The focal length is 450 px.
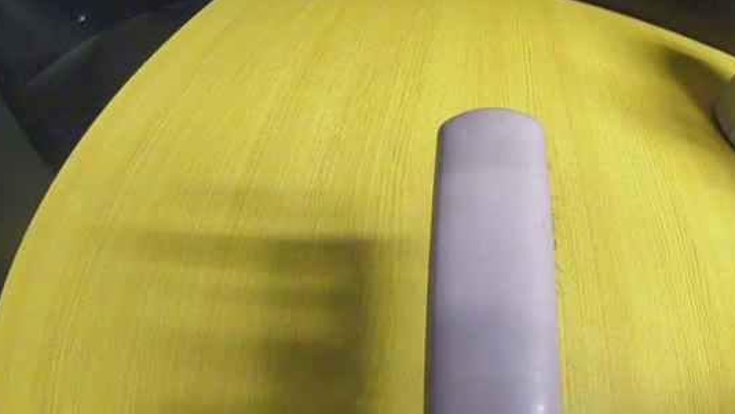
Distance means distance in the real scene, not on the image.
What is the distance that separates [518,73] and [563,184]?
16.7 centimetres

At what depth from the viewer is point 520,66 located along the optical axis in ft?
1.408

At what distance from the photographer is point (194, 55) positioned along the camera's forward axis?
0.440 meters

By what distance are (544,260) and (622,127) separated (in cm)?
35.6

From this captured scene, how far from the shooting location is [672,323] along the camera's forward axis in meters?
0.248

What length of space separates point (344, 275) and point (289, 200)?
0.079 m

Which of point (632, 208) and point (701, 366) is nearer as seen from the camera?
point (701, 366)

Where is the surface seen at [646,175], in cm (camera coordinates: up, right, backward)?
(3.9, 24.6, -33.7)

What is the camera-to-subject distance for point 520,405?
8.6 cm

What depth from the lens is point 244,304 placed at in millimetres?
265

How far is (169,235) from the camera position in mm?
297

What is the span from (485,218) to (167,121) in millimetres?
352

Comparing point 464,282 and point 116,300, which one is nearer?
point 464,282

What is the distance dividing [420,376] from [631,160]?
0.290 metres

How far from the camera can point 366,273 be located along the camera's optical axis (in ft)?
0.907

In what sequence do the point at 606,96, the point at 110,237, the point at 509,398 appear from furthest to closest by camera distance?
the point at 606,96, the point at 110,237, the point at 509,398

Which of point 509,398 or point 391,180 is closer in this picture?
point 509,398

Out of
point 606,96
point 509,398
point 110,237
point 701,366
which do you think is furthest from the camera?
point 606,96

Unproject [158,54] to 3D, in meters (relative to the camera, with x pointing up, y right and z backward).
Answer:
(0.204, -0.255, -0.449)

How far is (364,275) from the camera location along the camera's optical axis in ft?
0.905

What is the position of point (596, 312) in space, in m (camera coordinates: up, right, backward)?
(-0.080, 0.151, -0.257)

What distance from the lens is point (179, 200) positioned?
31.7 cm
